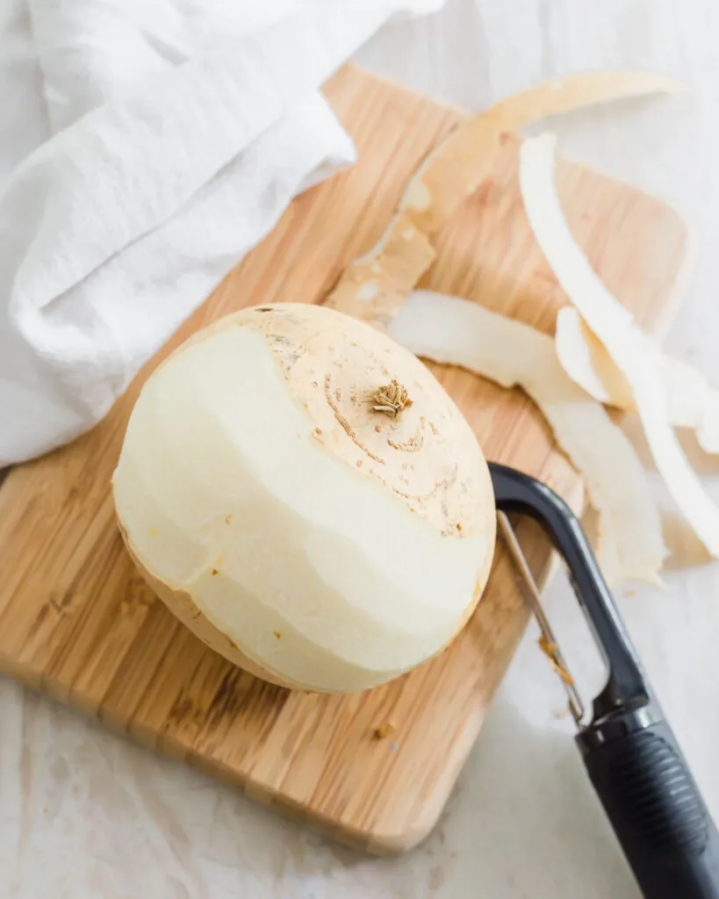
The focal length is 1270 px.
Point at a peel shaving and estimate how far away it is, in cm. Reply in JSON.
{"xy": [459, 182], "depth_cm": 39.4}
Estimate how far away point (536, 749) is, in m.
0.392
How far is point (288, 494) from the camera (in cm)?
30.8
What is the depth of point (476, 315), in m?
0.390
